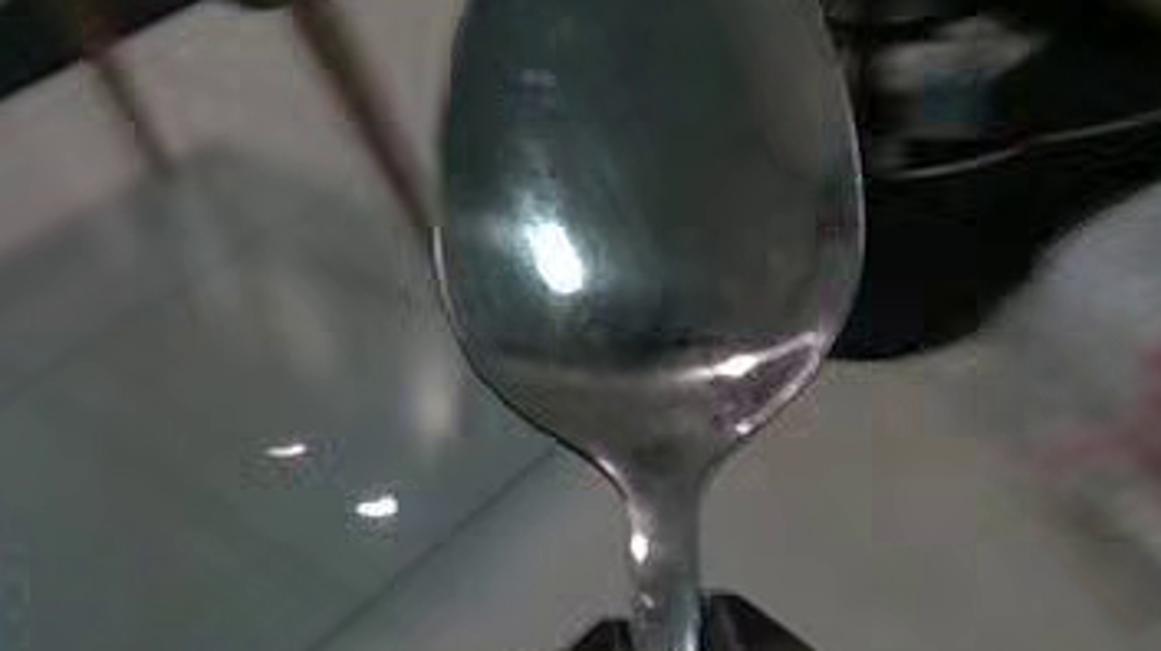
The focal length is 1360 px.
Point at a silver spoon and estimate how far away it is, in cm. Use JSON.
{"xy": [649, 146], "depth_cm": 12.0}
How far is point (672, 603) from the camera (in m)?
0.10
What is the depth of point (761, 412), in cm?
12.2
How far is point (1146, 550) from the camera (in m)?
1.05
